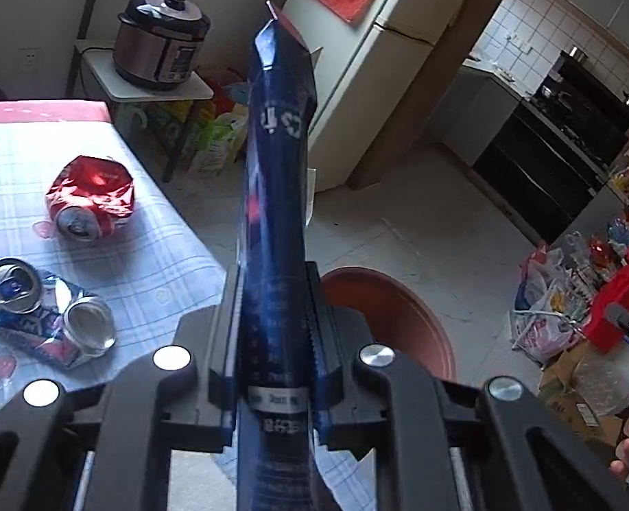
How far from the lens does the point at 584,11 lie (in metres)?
2.36

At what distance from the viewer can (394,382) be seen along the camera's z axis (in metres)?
0.08

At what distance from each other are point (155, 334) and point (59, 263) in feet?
0.39

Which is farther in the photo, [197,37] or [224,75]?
[224,75]

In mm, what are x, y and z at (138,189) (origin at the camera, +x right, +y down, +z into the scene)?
(-209, -74, 467)

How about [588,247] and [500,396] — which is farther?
[588,247]

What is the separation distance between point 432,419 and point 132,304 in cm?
37.5

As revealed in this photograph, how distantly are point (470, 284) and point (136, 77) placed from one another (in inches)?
74.31

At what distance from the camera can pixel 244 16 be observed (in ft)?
5.23

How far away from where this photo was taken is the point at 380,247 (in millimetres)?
1984

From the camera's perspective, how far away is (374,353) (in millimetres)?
84

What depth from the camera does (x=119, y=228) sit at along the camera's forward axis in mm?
427

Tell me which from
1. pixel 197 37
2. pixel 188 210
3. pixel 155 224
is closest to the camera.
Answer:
pixel 155 224

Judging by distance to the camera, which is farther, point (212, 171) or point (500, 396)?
point (212, 171)

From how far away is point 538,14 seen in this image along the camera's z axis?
2.82 metres

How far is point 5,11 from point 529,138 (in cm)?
323.8

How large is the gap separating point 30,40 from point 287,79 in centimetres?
145.8

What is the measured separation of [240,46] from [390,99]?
2.377ft

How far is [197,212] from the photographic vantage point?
154.9cm

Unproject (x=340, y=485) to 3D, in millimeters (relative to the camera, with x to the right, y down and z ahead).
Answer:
(28, 208, 337)

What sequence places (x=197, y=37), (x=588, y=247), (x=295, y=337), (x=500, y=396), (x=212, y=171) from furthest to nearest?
(x=588, y=247) → (x=212, y=171) → (x=197, y=37) → (x=295, y=337) → (x=500, y=396)

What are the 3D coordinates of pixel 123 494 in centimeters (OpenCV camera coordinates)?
(-2.5, 3.5, 4.8)

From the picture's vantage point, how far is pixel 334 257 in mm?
1782
